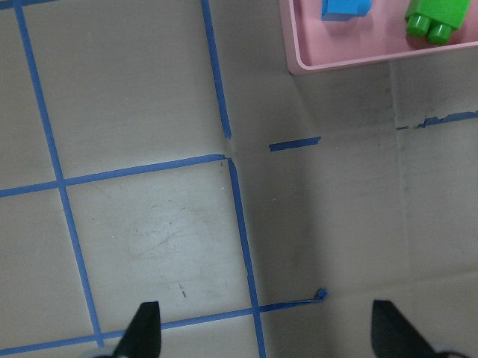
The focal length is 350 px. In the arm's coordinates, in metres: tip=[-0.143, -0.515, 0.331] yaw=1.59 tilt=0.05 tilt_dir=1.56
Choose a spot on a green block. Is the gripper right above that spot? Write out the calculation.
Green block: pixel (435, 19)
Going straight down, the gripper lands at: (240, 193)
Offset right in the picture ≈ 0.249 m
Offset up in the picture ≈ 0.224 m
Picture right, in the arm's axes = (cos(yaw), sin(yaw)) = (cos(1.59), sin(1.59)) = (-0.019, 1.000)
Picture up, in the arm's axes = (-sin(yaw), cos(yaw)) = (-1.000, -0.019)
Move = offset right · picture right + offset up · picture up = 0.249 · (-0.019, 1.000) + 0.224 · (-1.000, -0.019) = (-0.229, 0.245) m
Goal = tip + move = (-0.143, -0.515) + (-0.229, 0.245) = (-0.372, -0.270) m
Distance to move = √((-0.229)² + 0.245²) = 0.335 m
Lined up (within 0.02 m)? 0.335 ≥ 0.02, so no
